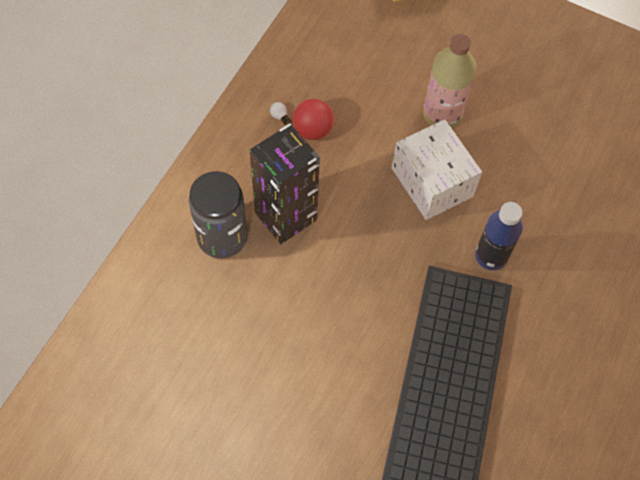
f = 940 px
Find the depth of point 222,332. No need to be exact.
roughly 1.4 m

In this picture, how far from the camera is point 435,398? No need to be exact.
roughly 1.3 m

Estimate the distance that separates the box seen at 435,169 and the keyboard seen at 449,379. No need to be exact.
roughly 0.3 m

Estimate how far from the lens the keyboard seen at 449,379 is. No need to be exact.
roughly 1.4 m

